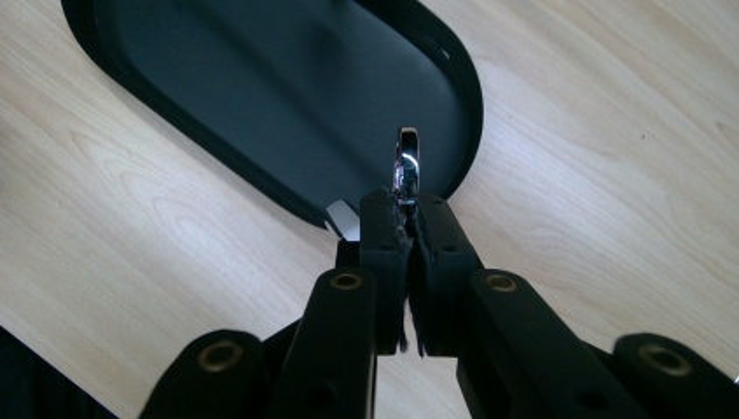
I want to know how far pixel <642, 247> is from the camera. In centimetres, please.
26.8 centimetres

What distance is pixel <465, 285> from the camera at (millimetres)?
76 millimetres

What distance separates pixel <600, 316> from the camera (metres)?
0.267 metres

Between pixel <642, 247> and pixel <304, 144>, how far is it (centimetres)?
24.9 centimetres

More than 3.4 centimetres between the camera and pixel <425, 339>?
Yes

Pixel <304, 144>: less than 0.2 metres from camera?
No

